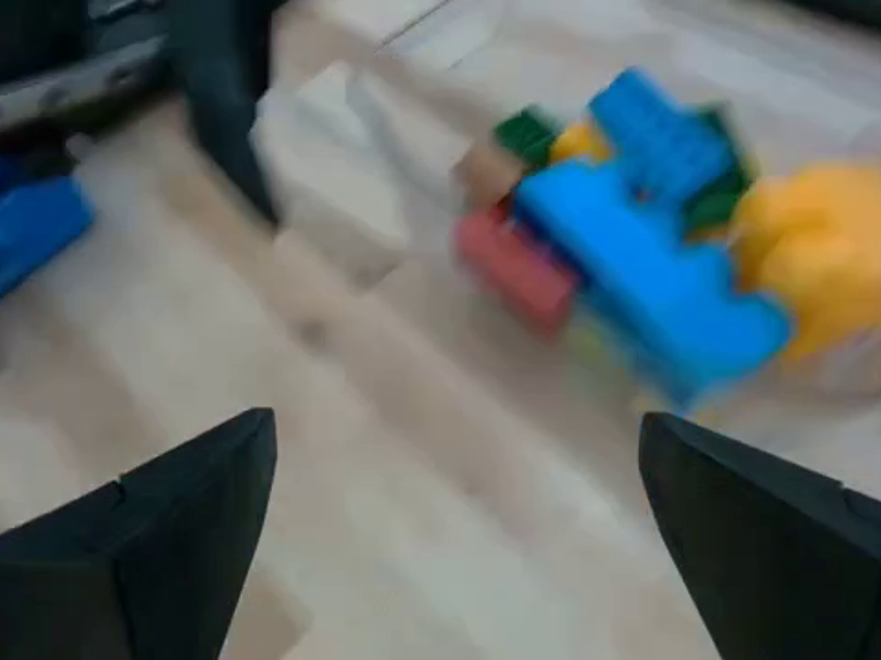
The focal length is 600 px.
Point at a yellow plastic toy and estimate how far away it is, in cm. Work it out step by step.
Pixel: (837, 248)
Endpoints: (809, 168), (865, 329)
Apparent size = √((865 - 809)² + (329 - 168)²) = 170 px
True size ≈ 7.4 cm
Distance from the camera = focal length · true size / apparent size = 600 · 7.4 / 170 = 26.1 cm
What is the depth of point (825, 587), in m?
0.066
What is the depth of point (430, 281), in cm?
34.7
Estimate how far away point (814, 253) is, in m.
0.245
